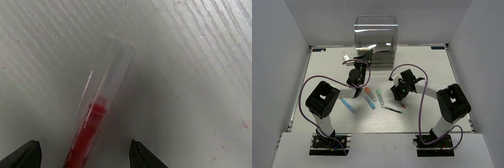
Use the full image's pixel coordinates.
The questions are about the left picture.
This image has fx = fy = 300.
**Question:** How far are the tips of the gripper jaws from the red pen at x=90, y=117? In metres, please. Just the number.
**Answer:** 0.017

